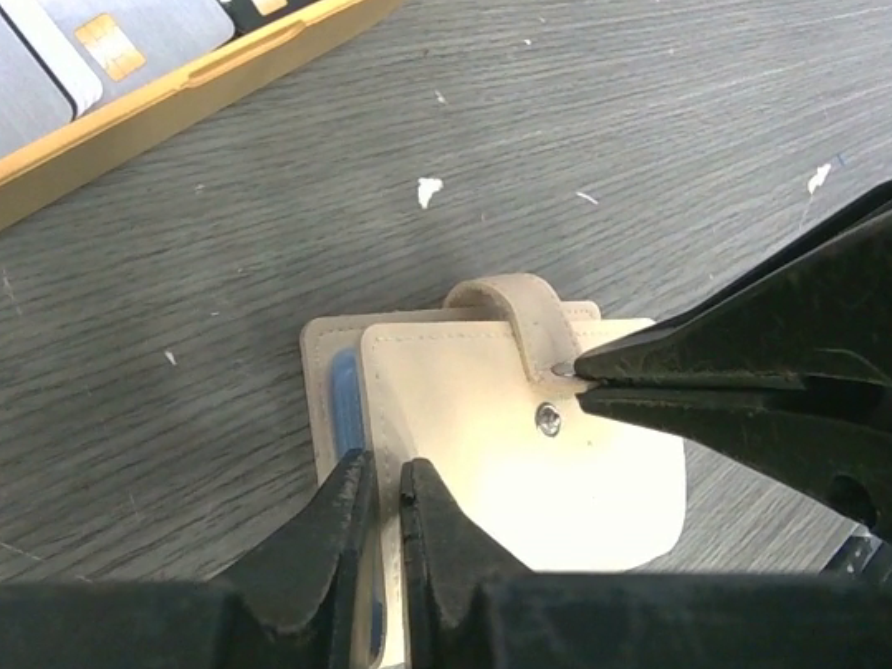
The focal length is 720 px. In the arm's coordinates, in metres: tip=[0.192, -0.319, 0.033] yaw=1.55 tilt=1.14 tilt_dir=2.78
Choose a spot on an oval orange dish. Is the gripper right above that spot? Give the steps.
Oval orange dish: pixel (28, 179)
Where the gripper would land: (386, 461)
Offset right in the image: about -0.073 m
Offset up in the image: about 0.037 m
Image right, in the arm's axes = (cos(yaw), sin(yaw)) = (cos(1.55), sin(1.55)) = (0.021, 1.000)
Image up, in the arm's axes = (-sin(yaw), cos(yaw)) = (-1.000, 0.021)
Move = offset right * image right + offset up * image up = -0.073 * (0.021, 1.000) + 0.037 * (-1.000, 0.021) = (-0.039, -0.072) m
New position = tip + move = (0.192, -0.319) + (-0.039, -0.072) = (0.153, -0.391) m
Distance to move = sqrt((-0.039)^2 + (-0.072)^2) = 0.082 m
Lined up (within 0.02 m)? 0.082 >= 0.02, so no
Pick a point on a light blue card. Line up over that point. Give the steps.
Light blue card: pixel (346, 396)
Where the gripper would land: (386, 461)
Offset right in the image: about -0.004 m
Offset up in the image: about 0.014 m
Image right, in the arm's axes = (cos(yaw), sin(yaw)) = (cos(1.55), sin(1.55)) = (0.021, 1.000)
Image up, in the arm's axes = (-sin(yaw), cos(yaw)) = (-1.000, 0.021)
Move = offset right * image right + offset up * image up = -0.004 * (0.021, 1.000) + 0.014 * (-1.000, 0.021) = (-0.014, -0.004) m
New position = tip + move = (0.192, -0.319) + (-0.014, -0.004) = (0.178, -0.323) m
Distance to move = sqrt((-0.014)^2 + (-0.004)^2) = 0.015 m
Lined up to begin with (within 0.02 m)? 0.015 < 0.02, so yes
